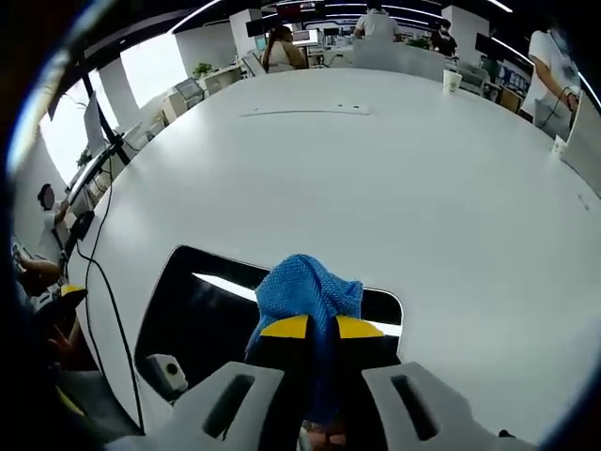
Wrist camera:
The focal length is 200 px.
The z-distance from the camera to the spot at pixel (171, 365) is 11 centimeters.
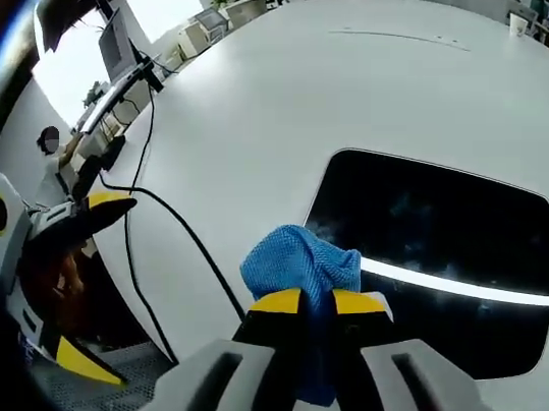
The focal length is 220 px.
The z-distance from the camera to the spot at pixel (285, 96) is 25 centimeters.
